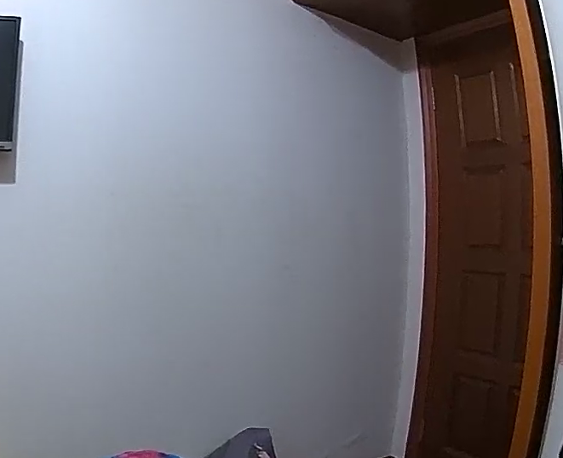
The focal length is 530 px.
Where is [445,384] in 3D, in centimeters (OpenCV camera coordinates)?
(72.9, 61.2, 210.7)

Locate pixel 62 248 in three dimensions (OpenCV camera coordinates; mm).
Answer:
(-646, 47, 1466)

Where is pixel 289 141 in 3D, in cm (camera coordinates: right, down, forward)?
(3.8, -33.0, 197.4)

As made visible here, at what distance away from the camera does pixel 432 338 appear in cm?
219.8

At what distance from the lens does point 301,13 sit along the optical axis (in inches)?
81.68

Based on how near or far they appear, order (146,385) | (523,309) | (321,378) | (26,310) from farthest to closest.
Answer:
1. (321,378)
2. (523,309)
3. (146,385)
4. (26,310)

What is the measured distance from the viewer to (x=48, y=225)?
1.445 metres

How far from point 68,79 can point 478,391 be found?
1.877 metres

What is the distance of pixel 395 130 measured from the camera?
2338 mm

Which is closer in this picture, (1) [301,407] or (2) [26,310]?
(2) [26,310]

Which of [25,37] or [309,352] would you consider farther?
[309,352]

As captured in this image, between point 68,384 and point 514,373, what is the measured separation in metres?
1.615

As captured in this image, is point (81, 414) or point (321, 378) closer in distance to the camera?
point (81, 414)

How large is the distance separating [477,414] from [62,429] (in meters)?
1.590

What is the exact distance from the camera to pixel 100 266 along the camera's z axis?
1530 millimetres

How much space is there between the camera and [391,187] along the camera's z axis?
2296mm

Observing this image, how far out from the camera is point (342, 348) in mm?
2099

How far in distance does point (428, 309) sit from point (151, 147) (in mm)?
1346

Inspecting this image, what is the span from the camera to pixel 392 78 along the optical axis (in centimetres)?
235.7

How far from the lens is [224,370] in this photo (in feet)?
5.808

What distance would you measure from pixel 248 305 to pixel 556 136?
1.175 metres

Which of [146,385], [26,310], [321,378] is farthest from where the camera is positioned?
[321,378]

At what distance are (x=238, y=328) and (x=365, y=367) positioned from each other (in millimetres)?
677
